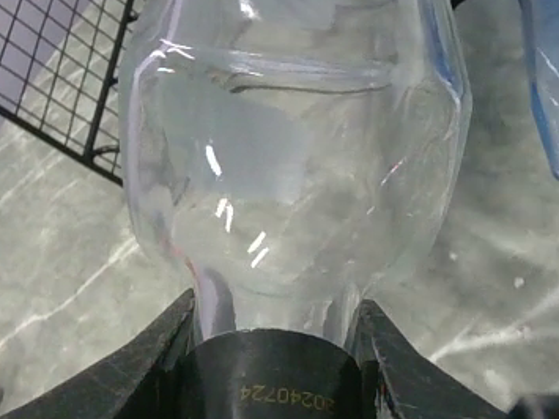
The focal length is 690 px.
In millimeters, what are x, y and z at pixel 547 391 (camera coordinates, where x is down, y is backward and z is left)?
(47, -173, -70)

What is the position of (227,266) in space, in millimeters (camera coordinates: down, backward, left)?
(10, -124, 9)

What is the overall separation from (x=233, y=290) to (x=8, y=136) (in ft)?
1.140

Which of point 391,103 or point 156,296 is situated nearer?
point 391,103

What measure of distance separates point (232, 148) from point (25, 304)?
23.9 centimetres

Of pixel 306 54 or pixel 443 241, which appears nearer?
pixel 306 54

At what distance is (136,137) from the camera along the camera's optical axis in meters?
0.135

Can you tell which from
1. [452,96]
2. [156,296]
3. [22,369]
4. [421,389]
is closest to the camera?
[421,389]

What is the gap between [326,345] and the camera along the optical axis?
0.114 meters

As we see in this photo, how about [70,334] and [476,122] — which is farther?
[70,334]

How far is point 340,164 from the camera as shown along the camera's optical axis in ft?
0.424

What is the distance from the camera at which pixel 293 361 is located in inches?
4.30

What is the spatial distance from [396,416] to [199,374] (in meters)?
0.041

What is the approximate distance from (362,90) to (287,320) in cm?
4.8

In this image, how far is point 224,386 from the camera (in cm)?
10.7

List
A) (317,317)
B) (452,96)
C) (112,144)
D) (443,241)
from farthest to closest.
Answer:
1. (112,144)
2. (443,241)
3. (452,96)
4. (317,317)

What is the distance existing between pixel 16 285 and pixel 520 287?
0.253m

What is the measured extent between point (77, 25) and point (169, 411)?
380 millimetres

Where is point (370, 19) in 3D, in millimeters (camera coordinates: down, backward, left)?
(-39, -142, -19)

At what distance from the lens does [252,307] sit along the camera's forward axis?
0.393 ft

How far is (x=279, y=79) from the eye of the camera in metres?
0.133

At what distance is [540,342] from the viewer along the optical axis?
0.180 m

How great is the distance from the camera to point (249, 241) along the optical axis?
0.124 metres
